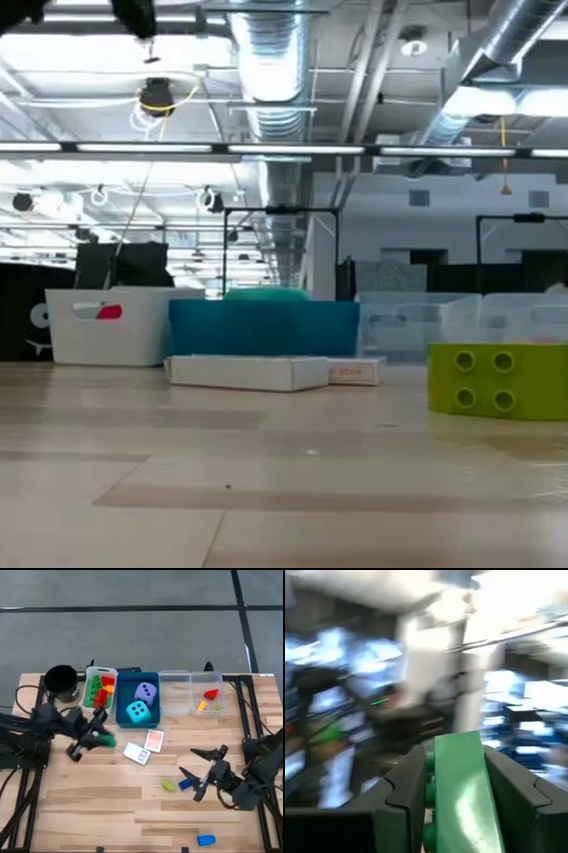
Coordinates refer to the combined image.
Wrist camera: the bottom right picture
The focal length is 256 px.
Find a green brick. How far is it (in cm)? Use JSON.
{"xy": [462, 790], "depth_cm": 8.2}
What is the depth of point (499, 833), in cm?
7.2
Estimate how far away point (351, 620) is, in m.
3.268
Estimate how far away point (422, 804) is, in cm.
8.1
